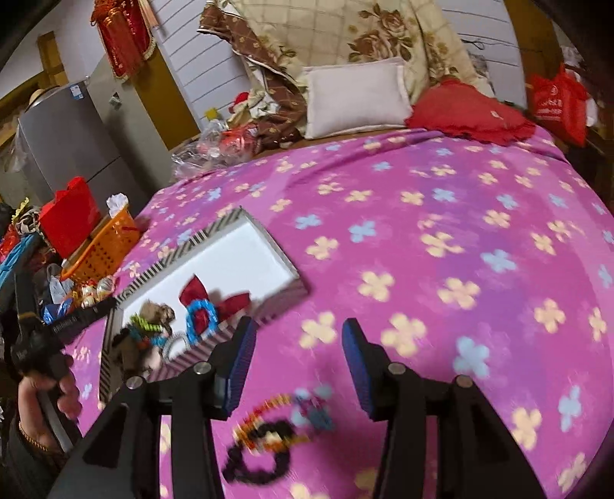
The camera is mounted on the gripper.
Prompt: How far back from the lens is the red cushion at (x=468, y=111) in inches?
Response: 15.7 inches.

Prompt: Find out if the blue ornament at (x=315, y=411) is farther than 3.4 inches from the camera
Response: Yes.

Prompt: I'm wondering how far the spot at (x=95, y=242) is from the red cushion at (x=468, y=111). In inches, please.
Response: 42.7 inches.

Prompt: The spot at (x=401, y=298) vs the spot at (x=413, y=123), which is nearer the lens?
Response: The spot at (x=401, y=298).

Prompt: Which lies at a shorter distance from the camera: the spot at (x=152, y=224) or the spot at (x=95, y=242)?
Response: The spot at (x=95, y=242).

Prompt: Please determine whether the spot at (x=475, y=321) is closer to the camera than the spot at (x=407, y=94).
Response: Yes.

